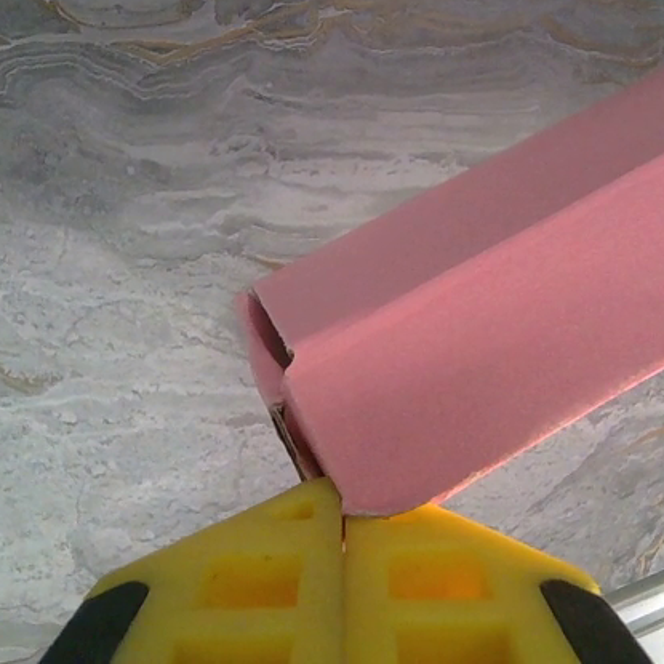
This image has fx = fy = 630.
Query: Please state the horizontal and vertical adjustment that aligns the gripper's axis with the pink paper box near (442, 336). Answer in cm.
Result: 1.4 right, 2.6 up
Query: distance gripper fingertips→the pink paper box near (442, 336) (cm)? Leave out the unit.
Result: 3.1
